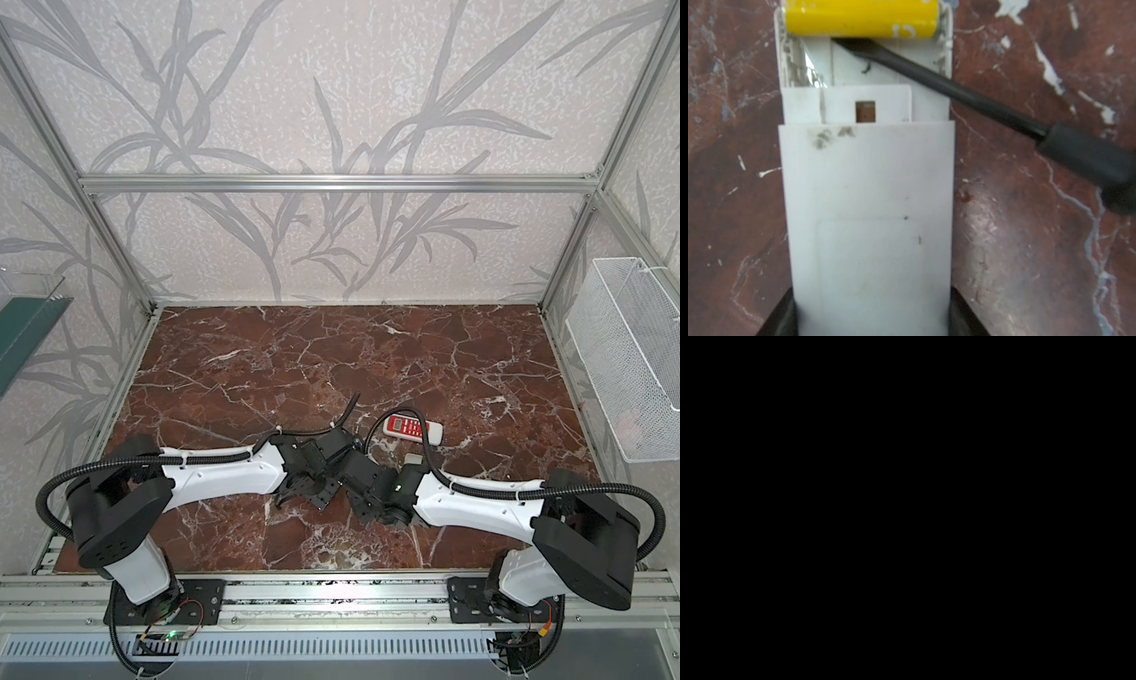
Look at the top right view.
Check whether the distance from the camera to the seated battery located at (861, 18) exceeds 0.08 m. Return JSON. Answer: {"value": false}
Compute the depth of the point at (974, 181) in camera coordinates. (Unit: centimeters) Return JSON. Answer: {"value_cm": 9.2}
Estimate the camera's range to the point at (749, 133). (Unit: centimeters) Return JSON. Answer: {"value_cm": 8.6}
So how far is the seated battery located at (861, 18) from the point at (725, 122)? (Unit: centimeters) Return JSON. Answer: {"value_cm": 6.6}
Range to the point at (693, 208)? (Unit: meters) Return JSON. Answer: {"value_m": 0.091}
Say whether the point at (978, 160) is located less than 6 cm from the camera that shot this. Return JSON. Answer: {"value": false}
